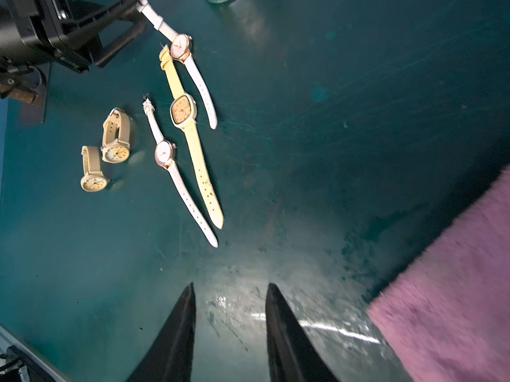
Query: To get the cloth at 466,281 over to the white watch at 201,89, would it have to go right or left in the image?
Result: left
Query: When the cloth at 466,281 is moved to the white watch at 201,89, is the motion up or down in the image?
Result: up
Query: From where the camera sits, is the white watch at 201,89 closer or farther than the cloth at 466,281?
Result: farther
